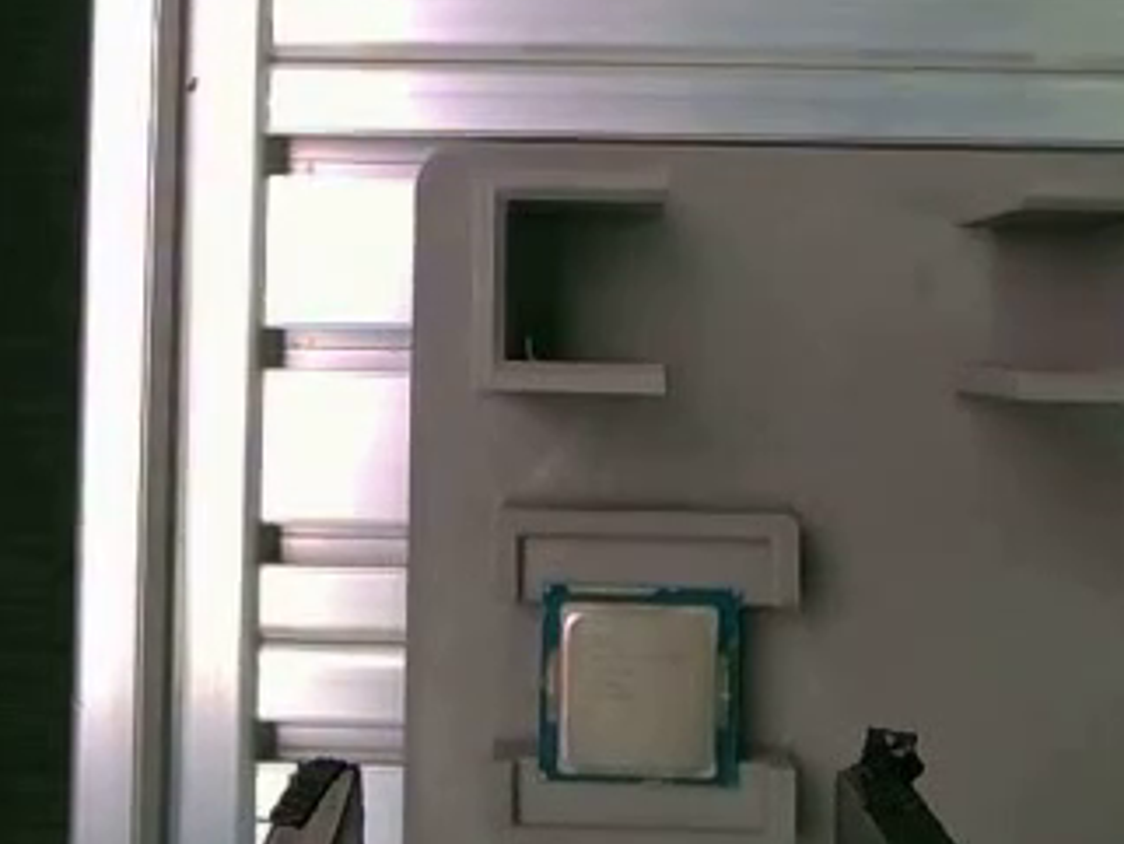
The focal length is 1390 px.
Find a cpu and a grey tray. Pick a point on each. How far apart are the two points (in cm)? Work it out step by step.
Cpu: pixel (635, 684), depth ~ 26.1 cm
Grey tray: pixel (978, 527), depth ~ 27.4 cm
Difference in the image plane ~ 7.4 cm
Depth difference = 27.4 - 26.1 = 1.3 cm
Straight-line distance = sqrt(difference in the image plane**2 + depth difference**2) = sqrt(7.4**2 + 1.3**2) = 7.5 cm
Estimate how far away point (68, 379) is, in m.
1.16
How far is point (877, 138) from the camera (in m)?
0.28
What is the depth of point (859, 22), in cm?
28.6
